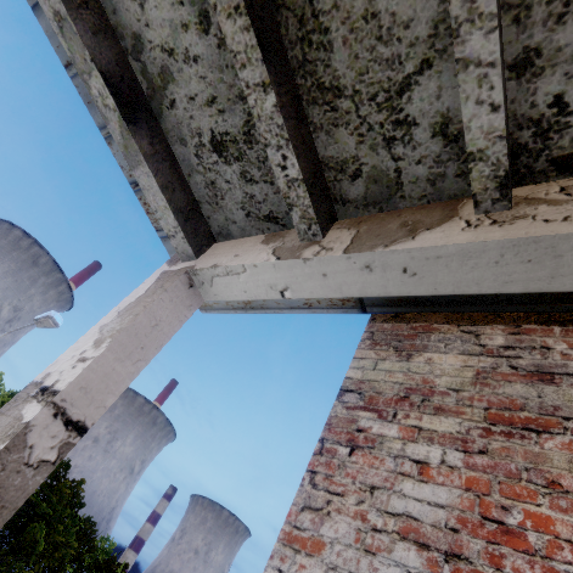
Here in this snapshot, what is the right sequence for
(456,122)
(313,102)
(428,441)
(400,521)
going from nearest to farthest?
1. (400,521)
2. (428,441)
3. (456,122)
4. (313,102)

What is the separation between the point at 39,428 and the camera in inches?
75.7

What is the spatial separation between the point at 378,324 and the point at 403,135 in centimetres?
125

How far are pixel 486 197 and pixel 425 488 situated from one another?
1411 millimetres

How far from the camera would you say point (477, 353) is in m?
2.32

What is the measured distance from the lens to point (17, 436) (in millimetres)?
1833

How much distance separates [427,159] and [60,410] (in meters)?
2.47

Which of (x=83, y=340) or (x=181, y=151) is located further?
(x=181, y=151)

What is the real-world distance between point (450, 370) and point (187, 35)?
248cm

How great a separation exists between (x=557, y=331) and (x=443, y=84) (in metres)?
1.47

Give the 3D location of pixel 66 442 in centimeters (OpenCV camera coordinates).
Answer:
(-122, 86, 204)

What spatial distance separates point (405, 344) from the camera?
2.56 metres

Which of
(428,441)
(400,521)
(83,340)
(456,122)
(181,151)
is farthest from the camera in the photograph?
(181,151)

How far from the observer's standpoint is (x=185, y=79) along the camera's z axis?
2462mm

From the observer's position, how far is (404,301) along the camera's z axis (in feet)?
9.03

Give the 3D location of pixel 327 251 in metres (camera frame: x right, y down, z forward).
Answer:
(0.23, -0.21, 2.33)

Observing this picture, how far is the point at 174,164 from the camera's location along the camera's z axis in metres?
2.81

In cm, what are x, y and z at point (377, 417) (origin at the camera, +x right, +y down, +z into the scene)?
(49, 72, 217)

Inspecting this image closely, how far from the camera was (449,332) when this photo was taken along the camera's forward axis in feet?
8.30

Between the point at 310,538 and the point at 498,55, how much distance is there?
7.25ft

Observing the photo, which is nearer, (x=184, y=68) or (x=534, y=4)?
(x=534, y=4)

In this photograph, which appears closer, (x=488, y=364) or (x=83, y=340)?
(x=488, y=364)

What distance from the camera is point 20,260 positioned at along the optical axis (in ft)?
239
